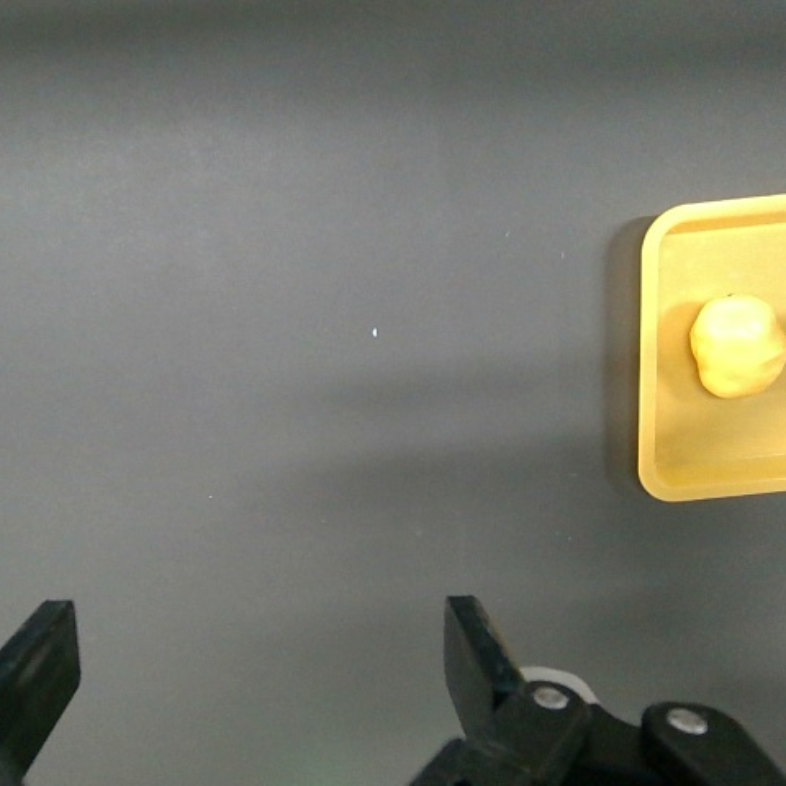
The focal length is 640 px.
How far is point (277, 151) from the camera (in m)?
0.539
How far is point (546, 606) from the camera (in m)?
0.627
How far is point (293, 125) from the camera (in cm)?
53.4
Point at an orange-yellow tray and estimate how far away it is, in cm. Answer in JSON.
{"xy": [708, 446], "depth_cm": 59.0}
